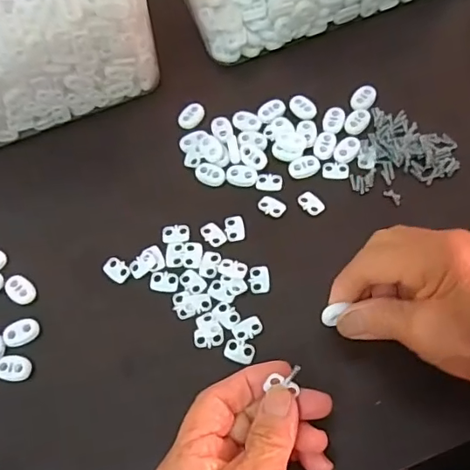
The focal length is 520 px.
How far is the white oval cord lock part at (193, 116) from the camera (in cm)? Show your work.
Edges: (178, 116), (205, 116)
Actual span ≈ 2.0 cm
Span in the image = 205 - 178 = 27 px
Depth = focal length × actual span / span in the image = 520 × 2.0 / 27 = 38.5 cm
